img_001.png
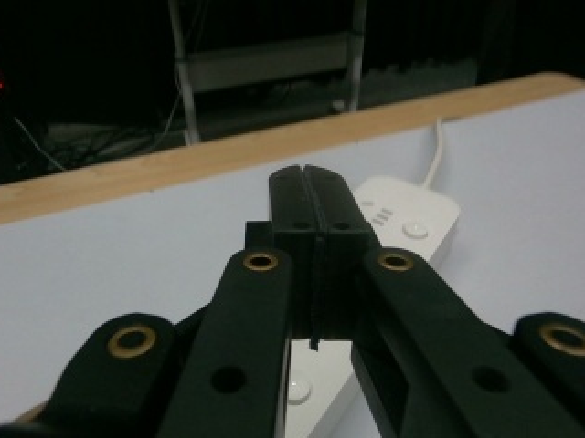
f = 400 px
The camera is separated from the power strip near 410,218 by 260 millimeters.
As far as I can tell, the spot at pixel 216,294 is 67 millimeters from the camera.
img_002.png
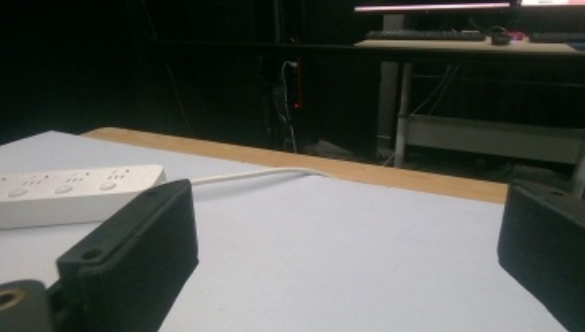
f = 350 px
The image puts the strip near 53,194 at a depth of 354 millimeters.
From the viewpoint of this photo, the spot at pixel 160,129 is 1601 millimeters away.
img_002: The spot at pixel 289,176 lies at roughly 446 millimeters from the camera.
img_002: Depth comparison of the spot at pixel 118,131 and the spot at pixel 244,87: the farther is the spot at pixel 244,87.
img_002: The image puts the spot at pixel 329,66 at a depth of 2108 millimeters.
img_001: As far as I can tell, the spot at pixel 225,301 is 65 millimeters from the camera.
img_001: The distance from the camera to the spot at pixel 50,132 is 1889 millimeters.
